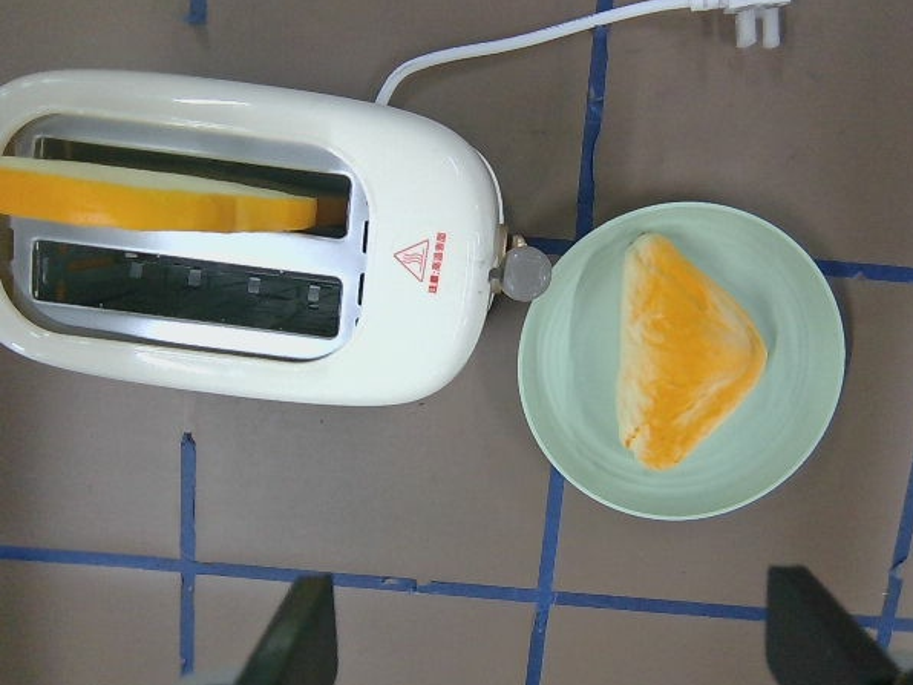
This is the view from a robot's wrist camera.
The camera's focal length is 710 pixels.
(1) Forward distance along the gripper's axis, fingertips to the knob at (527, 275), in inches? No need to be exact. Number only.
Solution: 6
